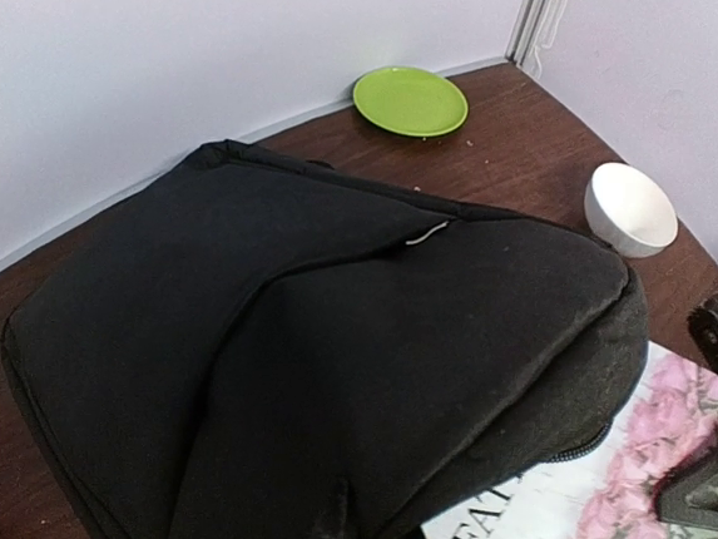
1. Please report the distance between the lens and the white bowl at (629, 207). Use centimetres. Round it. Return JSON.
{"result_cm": 43}
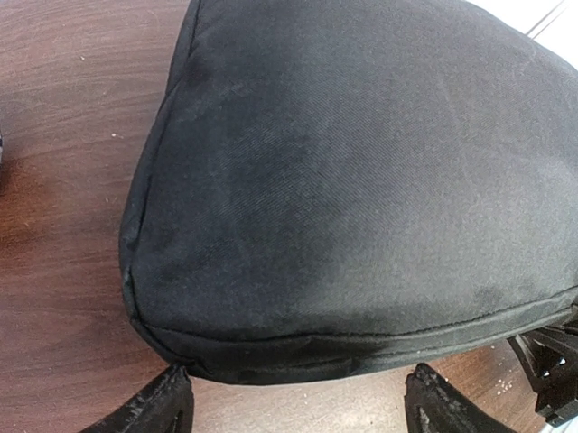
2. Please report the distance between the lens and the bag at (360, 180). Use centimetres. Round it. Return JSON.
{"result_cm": 9}
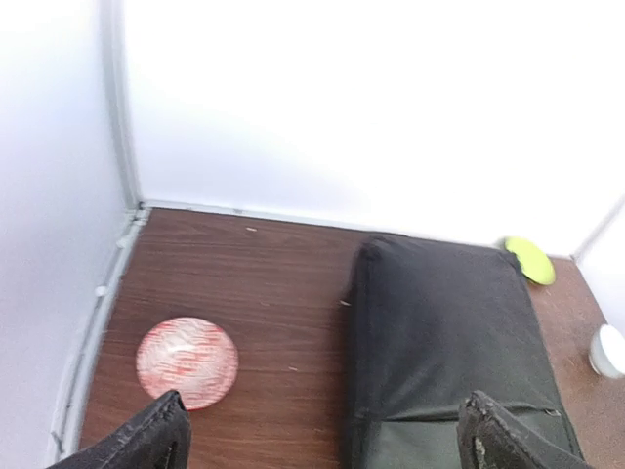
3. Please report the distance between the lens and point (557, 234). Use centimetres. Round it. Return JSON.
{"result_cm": 73}
